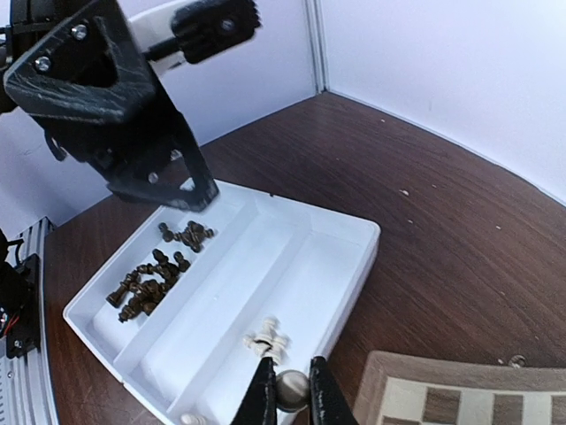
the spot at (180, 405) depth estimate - 20.9 centimeters.
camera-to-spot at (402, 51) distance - 49.2 centimeters.
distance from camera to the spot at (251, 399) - 6.6 centimeters.
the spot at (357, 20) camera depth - 53.3 centimeters.
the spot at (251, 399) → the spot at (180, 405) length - 20.4 centimeters.
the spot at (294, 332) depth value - 27.2 centimeters.
